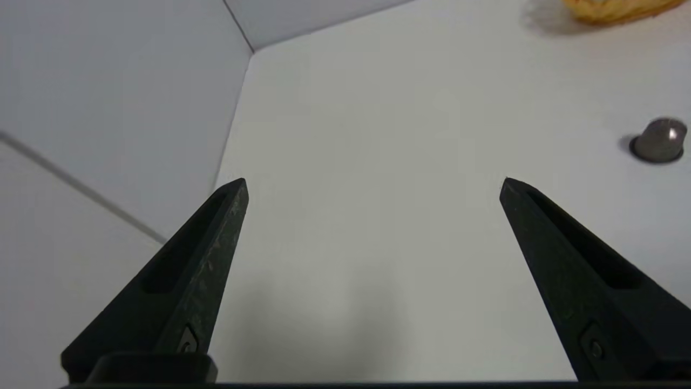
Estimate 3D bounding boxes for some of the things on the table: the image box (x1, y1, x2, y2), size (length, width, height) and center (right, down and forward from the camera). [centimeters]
- small metal knob: [629, 117, 687, 163], [2.8, 2.3, 3.1], [25.6, -4.3, 28.1] cm

